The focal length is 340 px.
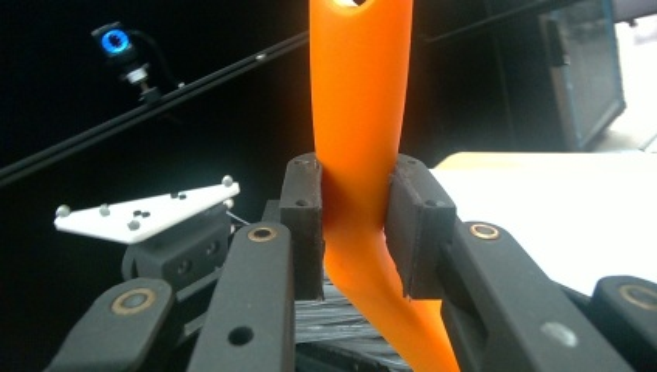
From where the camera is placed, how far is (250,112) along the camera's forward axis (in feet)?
2.116

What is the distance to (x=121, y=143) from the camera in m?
0.565

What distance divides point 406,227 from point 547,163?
539 millimetres

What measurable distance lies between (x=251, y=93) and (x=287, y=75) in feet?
0.264

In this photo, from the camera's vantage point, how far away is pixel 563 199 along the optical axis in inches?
16.43

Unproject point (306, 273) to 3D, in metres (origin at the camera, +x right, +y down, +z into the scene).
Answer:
(-0.005, 0.022, 0.083)

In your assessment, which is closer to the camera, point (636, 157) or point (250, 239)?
point (250, 239)

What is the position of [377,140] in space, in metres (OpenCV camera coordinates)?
(0.013, -0.012, 0.092)

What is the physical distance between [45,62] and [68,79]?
0.112 ft

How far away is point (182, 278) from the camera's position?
7.20 inches

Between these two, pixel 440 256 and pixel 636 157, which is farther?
pixel 636 157

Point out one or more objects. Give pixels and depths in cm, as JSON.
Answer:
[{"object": "handle", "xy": [357, 93], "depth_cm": 8.6}]

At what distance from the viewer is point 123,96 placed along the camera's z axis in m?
0.556

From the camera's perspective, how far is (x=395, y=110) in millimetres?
91

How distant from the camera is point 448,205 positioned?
77 mm

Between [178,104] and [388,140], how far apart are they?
1.921 feet

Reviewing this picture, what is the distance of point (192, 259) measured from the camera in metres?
0.190

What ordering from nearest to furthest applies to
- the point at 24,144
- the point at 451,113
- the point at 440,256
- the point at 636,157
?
the point at 440,256
the point at 636,157
the point at 24,144
the point at 451,113
